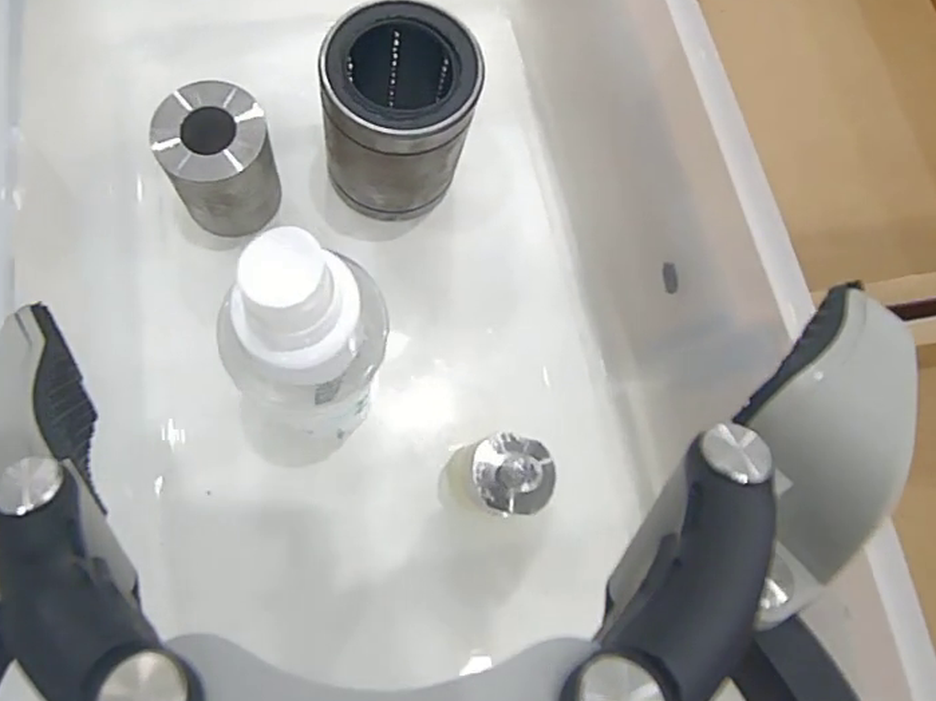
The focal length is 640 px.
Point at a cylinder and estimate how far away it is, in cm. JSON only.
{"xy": [399, 67], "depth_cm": 21.9}
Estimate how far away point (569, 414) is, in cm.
23.7
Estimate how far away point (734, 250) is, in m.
0.17
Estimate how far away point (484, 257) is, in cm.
25.4
